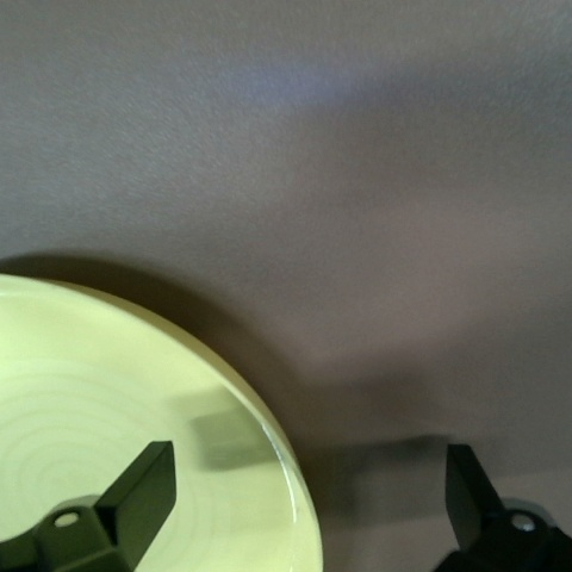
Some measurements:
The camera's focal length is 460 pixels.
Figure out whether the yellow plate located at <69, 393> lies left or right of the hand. left
